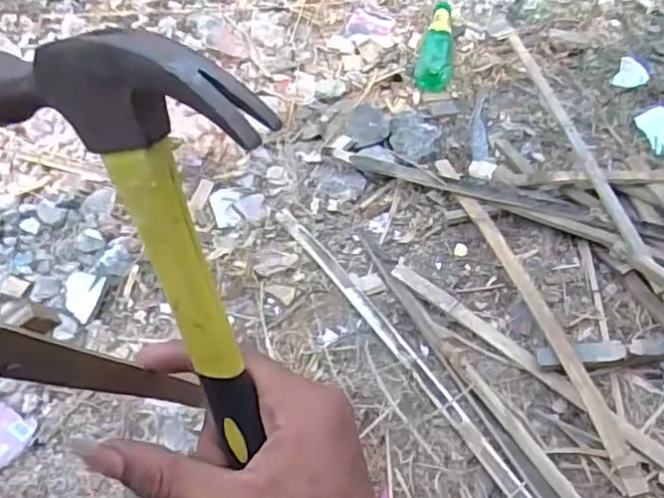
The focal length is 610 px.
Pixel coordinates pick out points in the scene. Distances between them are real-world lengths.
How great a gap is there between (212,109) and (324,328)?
1.836 feet

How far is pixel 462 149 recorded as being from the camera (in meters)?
0.93

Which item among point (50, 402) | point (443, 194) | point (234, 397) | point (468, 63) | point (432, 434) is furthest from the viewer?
point (468, 63)

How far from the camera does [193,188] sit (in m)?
0.88

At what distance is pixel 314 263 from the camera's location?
78.4 centimetres

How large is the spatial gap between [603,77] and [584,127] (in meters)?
0.12

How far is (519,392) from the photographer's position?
25.63 inches

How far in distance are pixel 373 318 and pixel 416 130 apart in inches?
12.38

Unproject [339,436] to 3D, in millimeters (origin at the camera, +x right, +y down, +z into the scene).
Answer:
(3, 75, 246)

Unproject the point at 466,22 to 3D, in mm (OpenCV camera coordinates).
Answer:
(244, -410, 1102)

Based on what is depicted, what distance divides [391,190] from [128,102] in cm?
69.1

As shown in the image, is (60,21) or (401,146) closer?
(401,146)

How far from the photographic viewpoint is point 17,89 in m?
0.21

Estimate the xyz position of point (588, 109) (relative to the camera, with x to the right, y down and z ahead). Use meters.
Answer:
(0.408, -0.223, 0.947)

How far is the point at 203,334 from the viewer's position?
0.23 m

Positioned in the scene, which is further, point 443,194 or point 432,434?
point 443,194

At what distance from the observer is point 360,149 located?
0.91 meters

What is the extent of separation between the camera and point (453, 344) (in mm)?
677

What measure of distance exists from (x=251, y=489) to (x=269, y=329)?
500mm

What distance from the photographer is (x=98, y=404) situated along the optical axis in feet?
2.29

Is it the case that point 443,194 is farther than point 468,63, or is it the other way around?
point 468,63

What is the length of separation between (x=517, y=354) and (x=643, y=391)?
142 mm

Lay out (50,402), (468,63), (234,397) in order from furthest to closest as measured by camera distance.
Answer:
(468,63) → (50,402) → (234,397)
